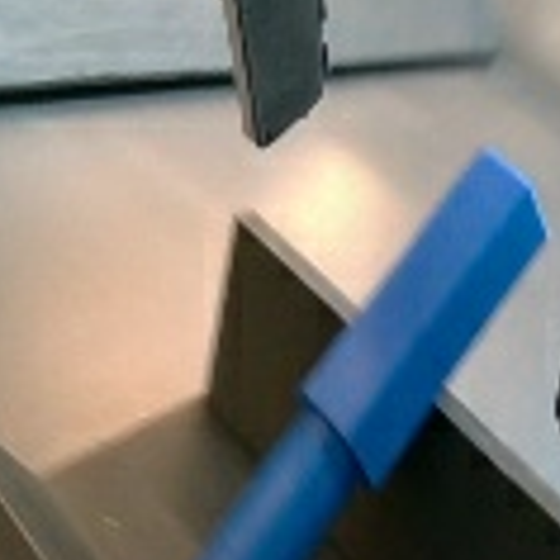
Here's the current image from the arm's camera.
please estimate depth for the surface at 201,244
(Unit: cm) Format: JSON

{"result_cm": 27.8}

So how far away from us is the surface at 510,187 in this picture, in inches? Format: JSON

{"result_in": 5.8}

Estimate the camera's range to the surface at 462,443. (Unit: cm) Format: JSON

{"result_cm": 15.1}

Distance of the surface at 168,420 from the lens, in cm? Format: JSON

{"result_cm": 19.6}

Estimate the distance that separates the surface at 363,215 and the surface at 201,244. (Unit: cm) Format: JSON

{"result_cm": 8.5}

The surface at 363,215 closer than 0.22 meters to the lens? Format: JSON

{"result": false}

